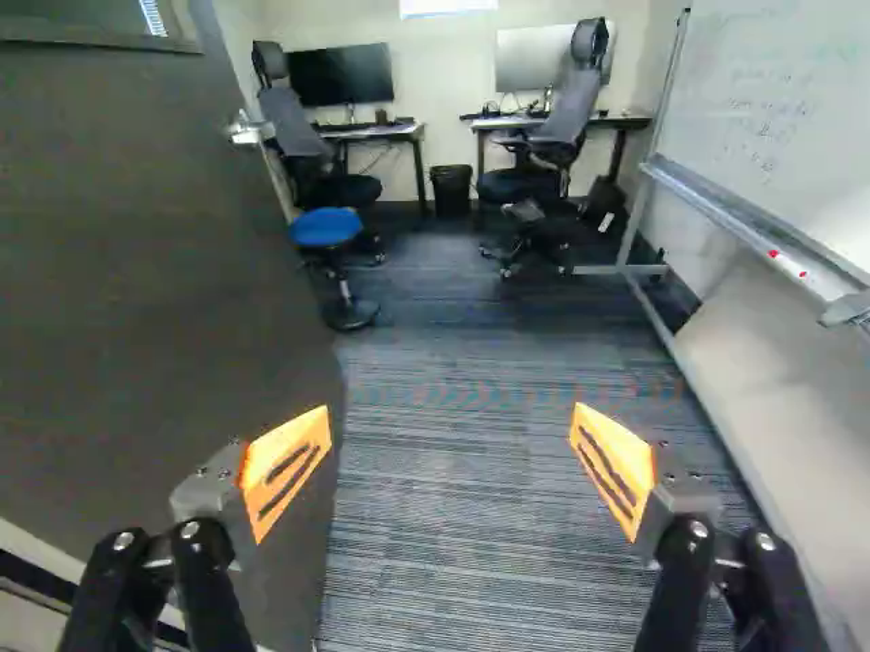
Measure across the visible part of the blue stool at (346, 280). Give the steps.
Actual size ~ 59.2 cm
Edge pixels: (317, 209), (365, 324)
Size in pixels = sqrt((365 - 317)**2 + (324 - 209)**2) = 125 px
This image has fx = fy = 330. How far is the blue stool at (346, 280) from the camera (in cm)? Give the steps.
Distance = focal length * actual size / size in pixels = 330 * 59.2 / 125 = 156.3 cm
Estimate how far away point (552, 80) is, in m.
2.333
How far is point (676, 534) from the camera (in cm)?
10.4
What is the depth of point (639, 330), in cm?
160.2
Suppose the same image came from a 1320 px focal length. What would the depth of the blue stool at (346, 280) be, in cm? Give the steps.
Distance = focal length * actual size / size in pixels = 1320 * 59.2 / 125 = 625.2 cm
